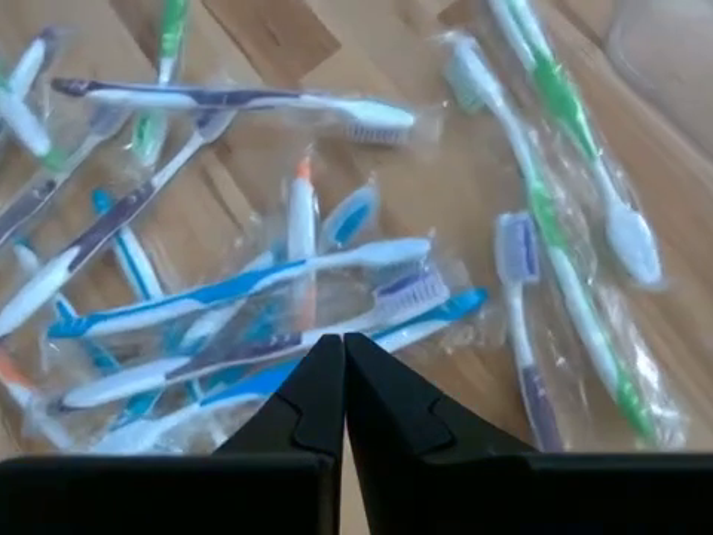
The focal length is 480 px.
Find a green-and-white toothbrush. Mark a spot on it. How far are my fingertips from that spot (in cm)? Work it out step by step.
Where the fingertips would meet: at (351, 349), depth ≈ 10.9 cm
Green-and-white toothbrush: at (470, 76), depth ≈ 21.7 cm
Ahead = object depth - fingertip depth = 21.7 - 10.9 = 10.8 cm
Right of the fingertips ≈ 6.4 cm
Down from the fingertips ≈ -10.5 cm
Straight-line distance = √(ahead² + right² + down²) = √(10.8² + 6.4² + (-10.5)²) = 16.4 cm
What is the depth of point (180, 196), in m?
0.247
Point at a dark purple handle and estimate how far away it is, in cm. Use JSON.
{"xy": [539, 409], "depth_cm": 18.9}
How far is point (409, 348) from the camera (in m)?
0.208
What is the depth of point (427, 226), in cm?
21.6
